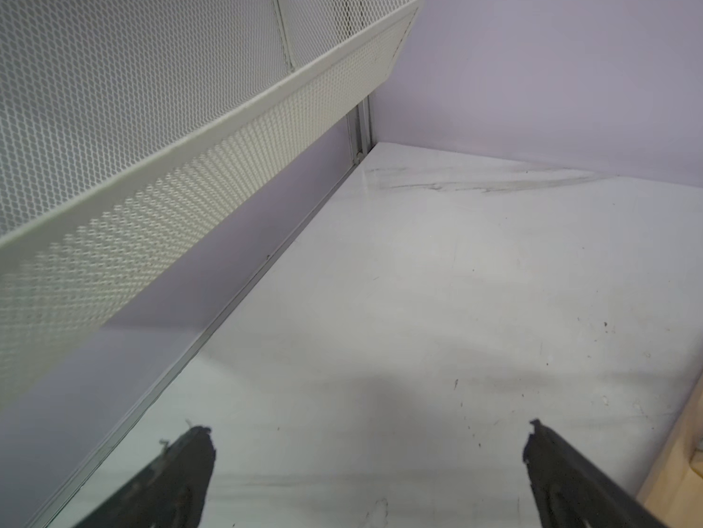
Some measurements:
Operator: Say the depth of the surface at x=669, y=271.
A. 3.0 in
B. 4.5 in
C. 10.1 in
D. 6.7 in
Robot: C
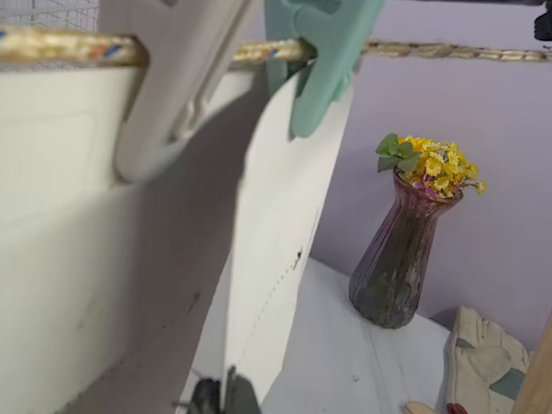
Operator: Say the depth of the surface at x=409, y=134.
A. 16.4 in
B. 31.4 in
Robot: B
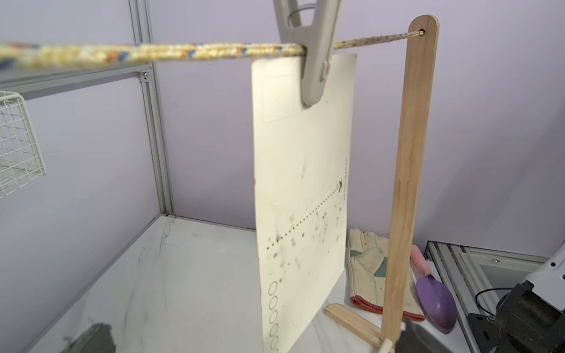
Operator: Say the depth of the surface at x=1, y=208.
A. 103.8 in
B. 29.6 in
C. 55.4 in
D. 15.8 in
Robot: D
